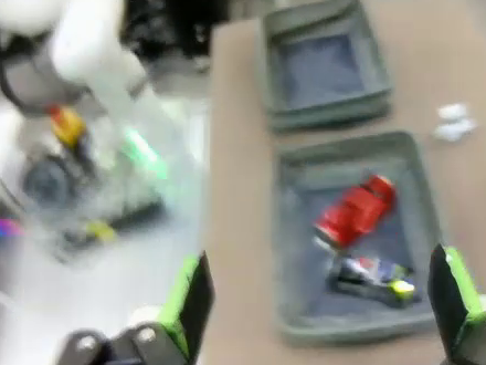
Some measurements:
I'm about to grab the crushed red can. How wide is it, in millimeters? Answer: 65 millimeters
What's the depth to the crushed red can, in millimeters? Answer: 555 millimeters
